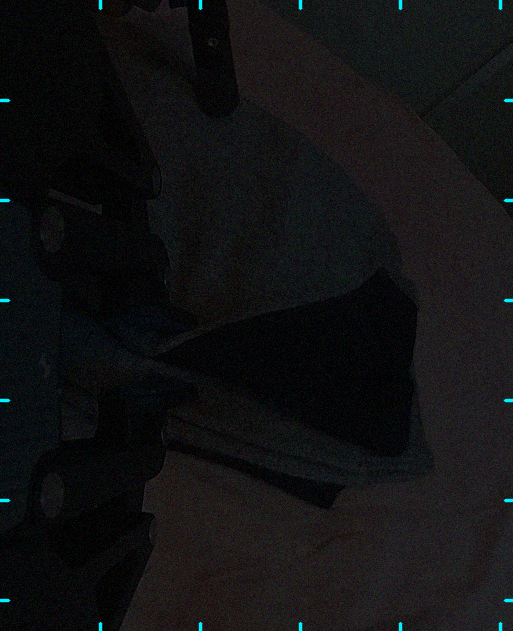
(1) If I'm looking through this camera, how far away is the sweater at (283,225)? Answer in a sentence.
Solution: From where the picture was taken, the sweater at (283,225) is about 8.2 inches away.
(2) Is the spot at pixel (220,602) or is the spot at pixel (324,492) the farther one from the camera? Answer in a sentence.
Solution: Between the spot at pixel (324,492) and the spot at pixel (220,602), the one that lies farther from the camera is the spot at pixel (324,492).
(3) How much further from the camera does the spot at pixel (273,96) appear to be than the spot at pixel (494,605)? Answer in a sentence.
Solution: Depth-wise, the spot at pixel (273,96) exceeds the spot at pixel (494,605) by 7.2 inches.
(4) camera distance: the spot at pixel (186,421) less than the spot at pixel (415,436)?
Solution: Yes.
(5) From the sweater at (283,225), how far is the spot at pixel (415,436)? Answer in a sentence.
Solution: The segment joining the sweater at (283,225) and the spot at pixel (415,436) has a length of 4.8 inches.
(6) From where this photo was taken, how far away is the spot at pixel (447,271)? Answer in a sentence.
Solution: The distance between the camera and the spot at pixel (447,271) comes out to 16.2 inches.
